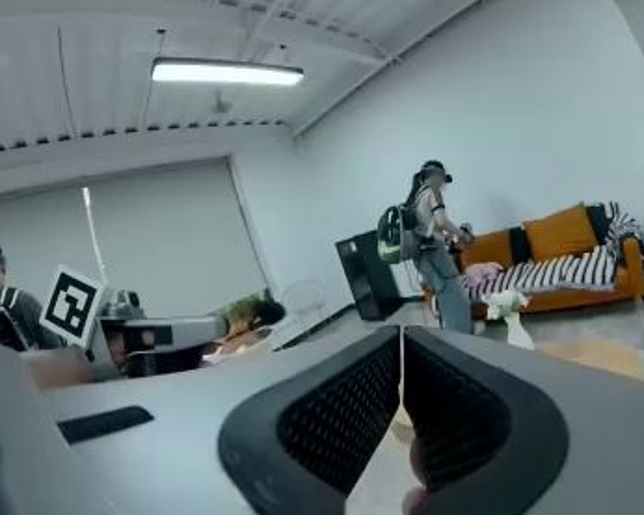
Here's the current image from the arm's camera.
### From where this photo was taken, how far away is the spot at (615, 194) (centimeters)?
134.7 centimeters

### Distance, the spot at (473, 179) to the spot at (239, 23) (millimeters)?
2287 millimeters

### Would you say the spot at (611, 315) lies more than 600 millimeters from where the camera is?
yep

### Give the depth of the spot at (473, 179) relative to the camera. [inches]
87.4 inches

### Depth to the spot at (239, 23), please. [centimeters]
149.0 centimeters

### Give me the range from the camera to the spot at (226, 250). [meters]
3.419 meters

